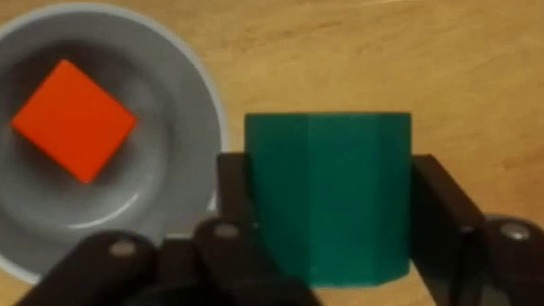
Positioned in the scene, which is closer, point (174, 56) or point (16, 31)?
point (16, 31)

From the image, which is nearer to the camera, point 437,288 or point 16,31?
point 437,288

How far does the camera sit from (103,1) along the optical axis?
260 millimetres

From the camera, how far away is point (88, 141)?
0.731 feet

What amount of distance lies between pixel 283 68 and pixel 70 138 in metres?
0.102

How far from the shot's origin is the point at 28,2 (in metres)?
0.250

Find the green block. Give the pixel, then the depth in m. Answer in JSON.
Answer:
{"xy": [330, 201], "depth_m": 0.156}

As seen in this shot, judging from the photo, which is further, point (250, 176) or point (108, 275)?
point (250, 176)

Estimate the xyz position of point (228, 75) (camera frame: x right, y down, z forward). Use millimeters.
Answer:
(-18, -32, 279)

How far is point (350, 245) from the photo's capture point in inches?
6.22

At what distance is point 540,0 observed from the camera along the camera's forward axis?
33.4 cm

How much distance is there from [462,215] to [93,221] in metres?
0.158

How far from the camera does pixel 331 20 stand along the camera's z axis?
0.296 meters

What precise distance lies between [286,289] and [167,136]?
6.56 inches

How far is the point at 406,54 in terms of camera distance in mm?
309

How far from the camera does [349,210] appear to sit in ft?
0.516

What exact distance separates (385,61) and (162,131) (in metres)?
0.105

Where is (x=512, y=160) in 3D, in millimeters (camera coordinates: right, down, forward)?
(108, 3, 329)
